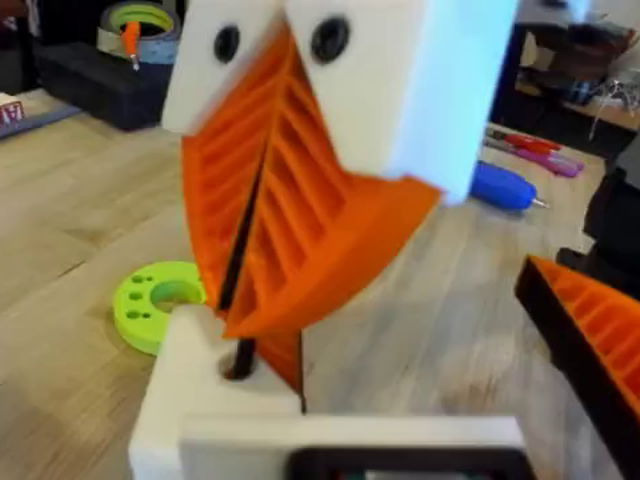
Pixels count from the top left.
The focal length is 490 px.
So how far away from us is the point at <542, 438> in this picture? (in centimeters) 35.4
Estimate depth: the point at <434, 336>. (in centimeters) 41.5
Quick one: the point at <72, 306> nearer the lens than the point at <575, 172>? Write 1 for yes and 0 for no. 1
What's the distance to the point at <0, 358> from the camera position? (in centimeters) 31.1
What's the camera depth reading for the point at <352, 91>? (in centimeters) 11.1
